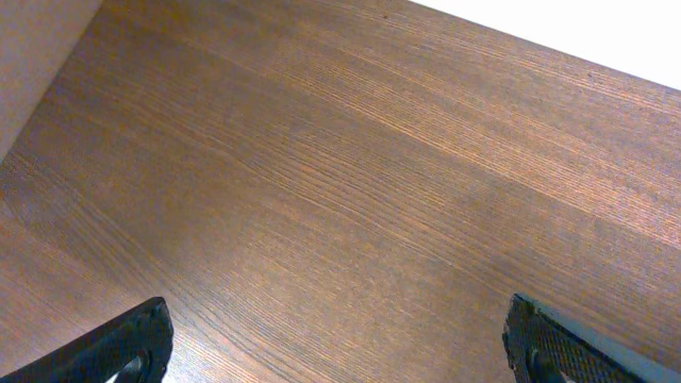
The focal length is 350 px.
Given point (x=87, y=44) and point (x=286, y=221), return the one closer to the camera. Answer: Point (x=286, y=221).
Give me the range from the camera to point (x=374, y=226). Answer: 34.6 cm.
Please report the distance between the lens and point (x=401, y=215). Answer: 34.5 cm.
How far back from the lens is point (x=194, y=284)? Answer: 35.8 cm.
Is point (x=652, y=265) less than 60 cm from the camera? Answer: Yes.
